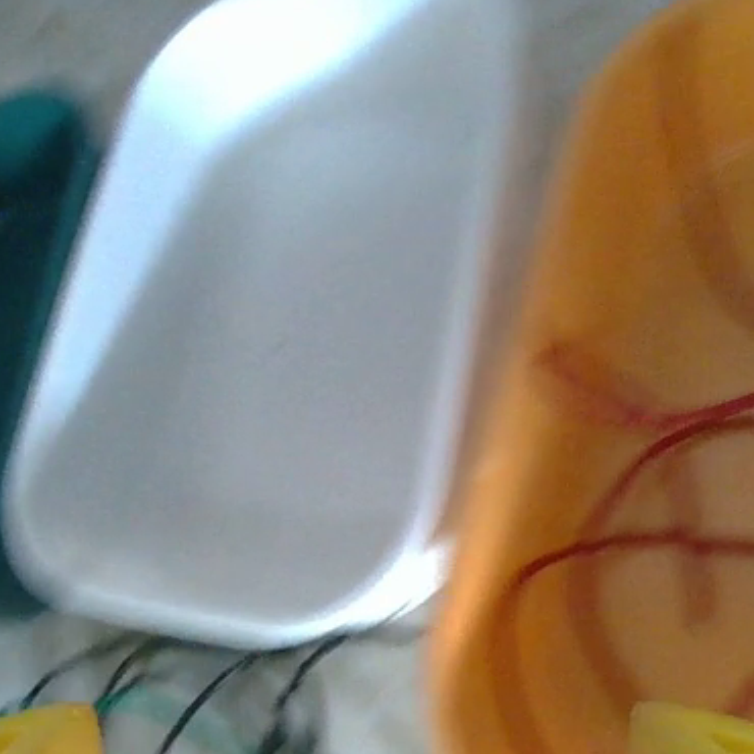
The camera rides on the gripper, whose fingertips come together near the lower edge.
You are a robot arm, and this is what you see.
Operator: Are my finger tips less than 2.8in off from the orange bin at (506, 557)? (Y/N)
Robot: N
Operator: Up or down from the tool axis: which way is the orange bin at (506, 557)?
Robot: down
